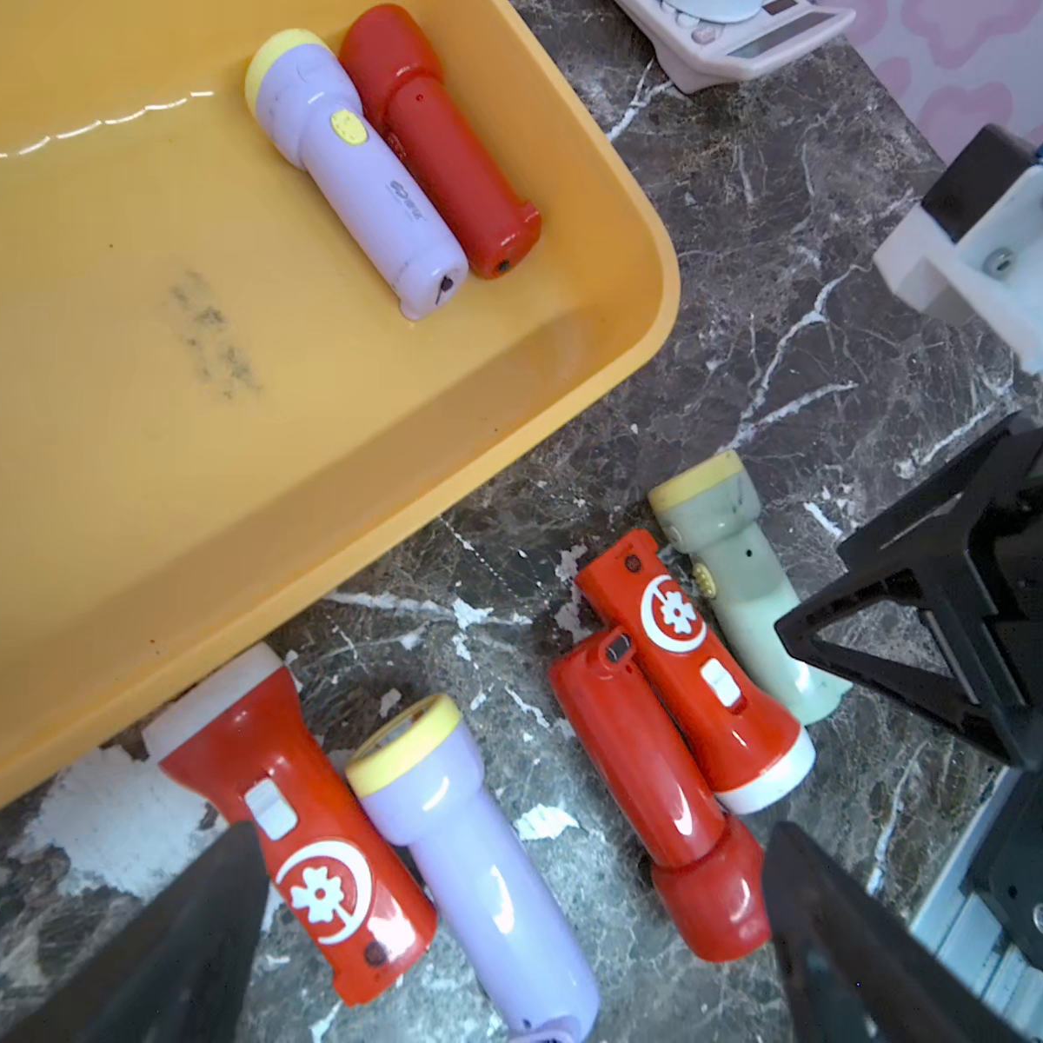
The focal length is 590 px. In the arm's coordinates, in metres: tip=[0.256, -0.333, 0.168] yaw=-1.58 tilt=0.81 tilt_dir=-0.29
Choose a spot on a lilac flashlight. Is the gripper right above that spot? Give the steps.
Lilac flashlight: at (417, 769)
Spot straight below the gripper: (425, 778)
Gap right in the image: about -0.003 m
Gap up in the image: about 0.003 m
Image right, in the arm's axes = (cos(yaw), sin(yaw)) = (cos(-1.58), sin(-1.58)) = (-0.009, -1.000)
Image up, in the arm's axes = (-sin(yaw), cos(yaw)) = (1.000, -0.009)
Move = gap right * image right + gap up * image up = -0.003 * (-0.009, -1.000) + 0.003 * (1.000, -0.009) = (0.003, 0.003) m
Target = tip + move = (0.256, -0.333) + (0.003, 0.003) = (0.259, -0.330) m
Length of the move = sqrt(0.003^2 + 0.003^2) = 0.004 m
Lined up (within 0.02 m)? 0.004 < 0.02, so yes
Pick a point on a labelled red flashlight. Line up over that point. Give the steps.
Labelled red flashlight: at (700, 845)
Spot straight below the gripper: (425, 778)
Gap right in the image: about 0.108 m
Gap up in the image: about -0.027 m
Image right, in the arm's axes = (cos(yaw), sin(yaw)) = (cos(-1.58), sin(-1.58)) = (-0.009, -1.000)
Image up, in the arm's axes = (-sin(yaw), cos(yaw)) = (1.000, -0.009)
Move = gap right * image right + gap up * image up = 0.108 * (-0.009, -1.000) + (-0.027) * (1.000, -0.009) = (-0.028, -0.108) m
Target = tip + move = (0.256, -0.333) + (-0.028, -0.108) = (0.228, -0.441) m
Length of the move = sqrt((-0.028)^2 + (-0.108)^2) = 0.112 m
Lined up before the move (within 0.02 m)? 0.112 >= 0.02, so no
